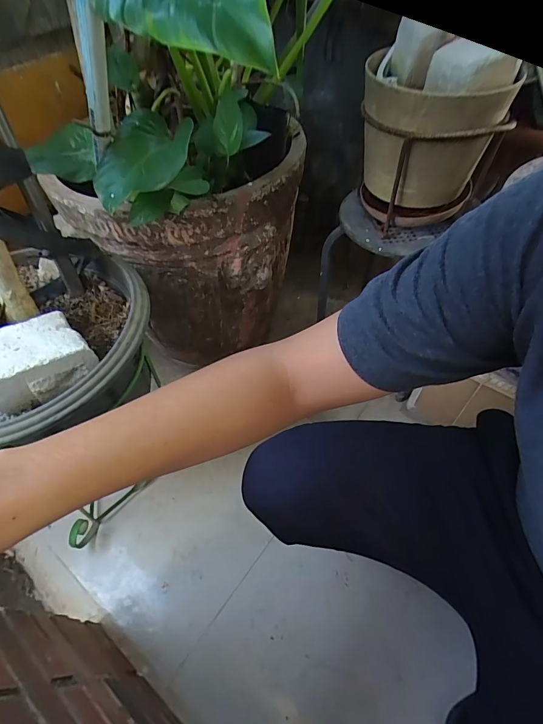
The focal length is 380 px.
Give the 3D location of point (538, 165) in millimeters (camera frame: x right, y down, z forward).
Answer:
(439, -323, 621)

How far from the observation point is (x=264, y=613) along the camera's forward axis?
0.740 metres

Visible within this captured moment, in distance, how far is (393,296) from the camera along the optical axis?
306 mm

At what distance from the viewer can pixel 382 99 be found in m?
0.577

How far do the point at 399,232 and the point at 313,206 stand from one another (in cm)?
61.3

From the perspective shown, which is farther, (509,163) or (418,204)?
(509,163)

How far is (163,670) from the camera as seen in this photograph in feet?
2.252

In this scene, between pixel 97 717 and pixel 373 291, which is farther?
pixel 97 717

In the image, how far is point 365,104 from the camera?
2.074 ft

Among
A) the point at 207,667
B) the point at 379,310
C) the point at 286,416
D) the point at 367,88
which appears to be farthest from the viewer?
the point at 207,667

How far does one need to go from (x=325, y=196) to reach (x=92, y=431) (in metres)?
1.225

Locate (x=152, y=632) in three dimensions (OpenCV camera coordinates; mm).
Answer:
(-230, 520, 727)

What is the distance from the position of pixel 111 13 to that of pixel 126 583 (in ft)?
2.941

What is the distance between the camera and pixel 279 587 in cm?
76.7

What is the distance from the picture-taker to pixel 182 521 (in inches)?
32.51

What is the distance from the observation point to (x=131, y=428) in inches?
11.04

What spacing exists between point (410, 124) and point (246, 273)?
1.195 ft

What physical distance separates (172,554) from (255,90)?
0.963 m

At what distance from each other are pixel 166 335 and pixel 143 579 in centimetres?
52.9

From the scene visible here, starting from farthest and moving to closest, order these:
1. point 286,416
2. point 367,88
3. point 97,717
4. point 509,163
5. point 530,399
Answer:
point 509,163
point 367,88
point 97,717
point 286,416
point 530,399

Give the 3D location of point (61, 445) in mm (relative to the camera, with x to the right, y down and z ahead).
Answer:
(-139, 55, 250)

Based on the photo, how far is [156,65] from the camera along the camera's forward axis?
65.0cm

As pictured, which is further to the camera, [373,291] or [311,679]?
[311,679]
